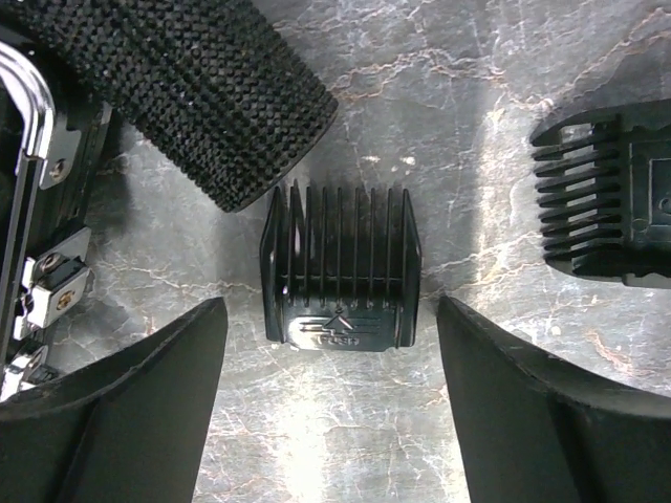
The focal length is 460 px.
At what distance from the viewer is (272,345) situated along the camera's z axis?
0.163 m

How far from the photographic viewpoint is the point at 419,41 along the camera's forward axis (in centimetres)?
11.5

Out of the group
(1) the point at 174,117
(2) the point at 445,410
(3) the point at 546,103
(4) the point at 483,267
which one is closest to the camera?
(1) the point at 174,117

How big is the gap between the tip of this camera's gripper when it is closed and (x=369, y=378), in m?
0.036

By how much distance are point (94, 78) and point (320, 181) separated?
62 millimetres

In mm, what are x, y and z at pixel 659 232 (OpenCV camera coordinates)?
(87, -5, 121)

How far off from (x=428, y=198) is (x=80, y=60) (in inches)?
3.65

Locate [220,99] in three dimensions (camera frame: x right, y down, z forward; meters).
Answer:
(-0.023, -0.031, 0.091)

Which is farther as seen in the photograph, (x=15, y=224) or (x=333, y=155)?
(x=333, y=155)

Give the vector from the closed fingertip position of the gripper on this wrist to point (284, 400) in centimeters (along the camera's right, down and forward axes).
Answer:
(-1.8, 3.9, 2.6)

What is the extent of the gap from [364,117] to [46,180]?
0.261ft

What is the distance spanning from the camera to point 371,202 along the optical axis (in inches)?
5.21

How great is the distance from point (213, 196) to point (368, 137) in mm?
47

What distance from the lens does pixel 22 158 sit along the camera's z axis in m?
0.097

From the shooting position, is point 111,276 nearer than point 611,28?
No

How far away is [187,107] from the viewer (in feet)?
0.301

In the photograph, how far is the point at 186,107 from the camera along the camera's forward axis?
92mm

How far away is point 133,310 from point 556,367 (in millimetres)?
136

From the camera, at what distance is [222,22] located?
0.089 m

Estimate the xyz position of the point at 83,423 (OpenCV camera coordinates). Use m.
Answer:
(-0.036, 0.025, 0.065)

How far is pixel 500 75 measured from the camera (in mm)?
118

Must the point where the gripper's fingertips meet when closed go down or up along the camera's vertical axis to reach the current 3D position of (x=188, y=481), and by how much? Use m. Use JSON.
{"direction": "down", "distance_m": 0.038}

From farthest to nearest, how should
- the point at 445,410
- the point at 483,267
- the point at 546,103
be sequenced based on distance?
1. the point at 445,410
2. the point at 483,267
3. the point at 546,103

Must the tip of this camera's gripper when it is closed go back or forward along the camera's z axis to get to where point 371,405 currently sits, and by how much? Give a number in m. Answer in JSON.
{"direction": "forward", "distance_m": 0.024}

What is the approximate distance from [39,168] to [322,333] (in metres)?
0.089

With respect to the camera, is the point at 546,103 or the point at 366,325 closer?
the point at 546,103

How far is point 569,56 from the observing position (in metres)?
0.114
